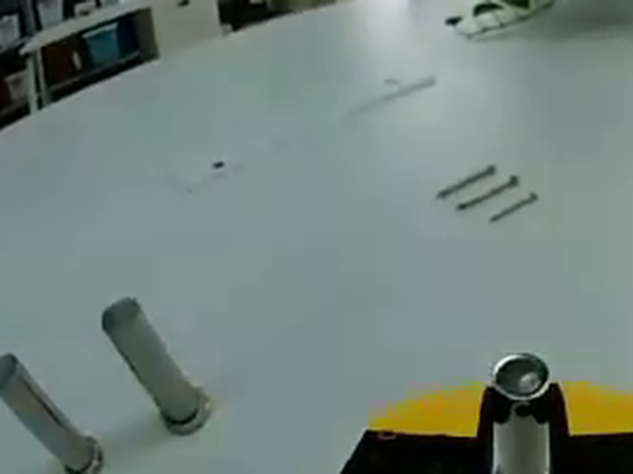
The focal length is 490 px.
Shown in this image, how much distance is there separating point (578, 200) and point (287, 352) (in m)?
0.20

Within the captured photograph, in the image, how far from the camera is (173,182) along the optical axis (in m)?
0.43

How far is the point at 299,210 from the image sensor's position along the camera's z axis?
1.135ft

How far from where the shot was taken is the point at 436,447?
8.6 centimetres

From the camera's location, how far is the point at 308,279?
0.933ft

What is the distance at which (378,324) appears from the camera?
24.4 cm

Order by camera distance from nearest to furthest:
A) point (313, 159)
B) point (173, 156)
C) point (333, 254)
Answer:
point (333, 254) → point (313, 159) → point (173, 156)

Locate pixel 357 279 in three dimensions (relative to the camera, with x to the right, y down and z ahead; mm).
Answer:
(22, 24, 275)

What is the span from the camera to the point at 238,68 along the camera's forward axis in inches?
27.54

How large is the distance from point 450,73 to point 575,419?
0.50 m

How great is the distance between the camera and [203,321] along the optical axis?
27.6cm

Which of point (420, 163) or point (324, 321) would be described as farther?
point (420, 163)

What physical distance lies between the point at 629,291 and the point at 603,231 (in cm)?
5.3

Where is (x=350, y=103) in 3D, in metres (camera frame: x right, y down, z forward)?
(0.031, -0.135, 0.494)

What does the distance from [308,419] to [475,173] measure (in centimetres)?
21.7

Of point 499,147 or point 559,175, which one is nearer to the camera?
point 559,175

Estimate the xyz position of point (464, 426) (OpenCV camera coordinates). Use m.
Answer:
(0.027, 0.039, 0.092)

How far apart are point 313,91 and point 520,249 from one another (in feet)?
1.17

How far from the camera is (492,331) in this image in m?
0.22

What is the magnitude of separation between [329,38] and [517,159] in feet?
1.69

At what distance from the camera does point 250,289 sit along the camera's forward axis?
0.29 metres

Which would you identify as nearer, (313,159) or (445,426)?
(445,426)

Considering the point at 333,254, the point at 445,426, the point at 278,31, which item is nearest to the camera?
the point at 445,426
